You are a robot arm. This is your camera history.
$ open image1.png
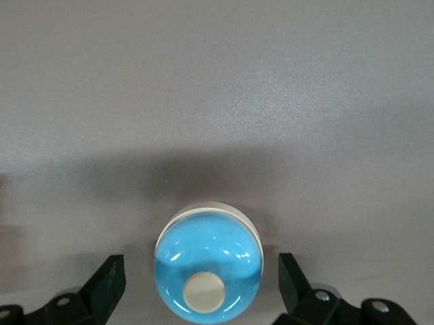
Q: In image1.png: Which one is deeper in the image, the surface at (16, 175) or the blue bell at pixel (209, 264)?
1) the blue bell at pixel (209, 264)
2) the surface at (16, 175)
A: 2
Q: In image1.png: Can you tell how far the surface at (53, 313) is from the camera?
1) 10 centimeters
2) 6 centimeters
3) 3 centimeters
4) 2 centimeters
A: 1
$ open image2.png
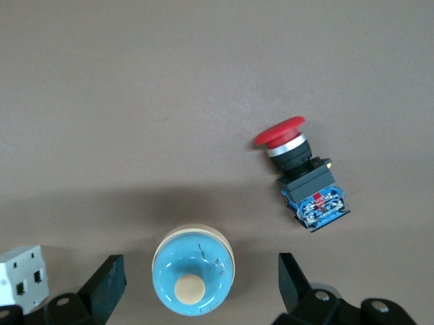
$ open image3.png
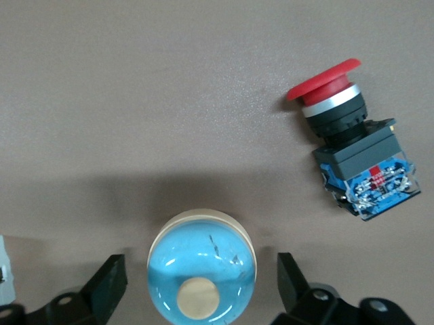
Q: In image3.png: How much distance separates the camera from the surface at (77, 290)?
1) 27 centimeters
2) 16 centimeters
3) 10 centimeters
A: 2
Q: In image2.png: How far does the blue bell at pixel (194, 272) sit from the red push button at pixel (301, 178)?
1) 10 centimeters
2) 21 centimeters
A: 1
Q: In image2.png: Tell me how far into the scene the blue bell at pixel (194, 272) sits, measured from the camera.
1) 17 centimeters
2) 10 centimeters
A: 1
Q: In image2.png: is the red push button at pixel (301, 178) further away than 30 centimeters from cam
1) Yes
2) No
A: 2
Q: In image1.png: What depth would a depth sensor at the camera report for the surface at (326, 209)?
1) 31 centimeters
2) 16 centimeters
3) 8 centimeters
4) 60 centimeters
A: 2
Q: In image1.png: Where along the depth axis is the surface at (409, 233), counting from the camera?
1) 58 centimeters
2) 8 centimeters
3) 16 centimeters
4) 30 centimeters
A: 3
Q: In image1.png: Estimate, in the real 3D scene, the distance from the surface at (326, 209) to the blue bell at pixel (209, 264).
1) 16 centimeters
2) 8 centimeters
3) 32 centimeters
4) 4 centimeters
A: 2
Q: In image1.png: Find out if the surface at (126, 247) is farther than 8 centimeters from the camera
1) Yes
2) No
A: 1
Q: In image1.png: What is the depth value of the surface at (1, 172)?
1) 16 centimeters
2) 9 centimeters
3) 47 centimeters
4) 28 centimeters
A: 1
